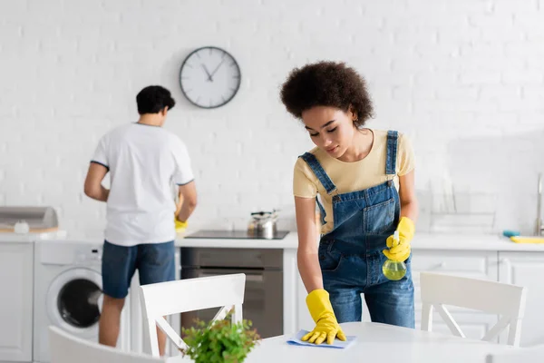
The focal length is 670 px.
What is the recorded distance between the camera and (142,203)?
3238mm

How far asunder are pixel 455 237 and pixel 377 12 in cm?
144

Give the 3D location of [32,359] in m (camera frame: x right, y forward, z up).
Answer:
(-1.39, 3.88, -1.03)

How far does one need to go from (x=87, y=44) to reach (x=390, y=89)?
196 centimetres

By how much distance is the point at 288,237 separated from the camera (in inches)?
150

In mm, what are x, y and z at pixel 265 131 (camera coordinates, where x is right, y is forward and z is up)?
(-43, 4195, 315)

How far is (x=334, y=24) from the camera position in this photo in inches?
162

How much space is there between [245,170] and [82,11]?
1.48 metres

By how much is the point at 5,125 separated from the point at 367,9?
2.46 m

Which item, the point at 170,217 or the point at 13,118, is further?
the point at 13,118

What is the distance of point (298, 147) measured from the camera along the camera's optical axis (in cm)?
417

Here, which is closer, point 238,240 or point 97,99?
point 238,240

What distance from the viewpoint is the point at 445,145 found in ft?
13.4

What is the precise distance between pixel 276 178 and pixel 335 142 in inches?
88.7

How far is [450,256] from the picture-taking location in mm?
3539

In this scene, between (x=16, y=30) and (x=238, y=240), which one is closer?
(x=238, y=240)

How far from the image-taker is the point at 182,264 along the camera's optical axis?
12.1 feet

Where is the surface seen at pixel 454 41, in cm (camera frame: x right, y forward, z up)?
(111, 405, 85)

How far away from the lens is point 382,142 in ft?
6.88

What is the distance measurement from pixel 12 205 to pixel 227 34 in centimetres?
178

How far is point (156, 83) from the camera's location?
14.0 feet
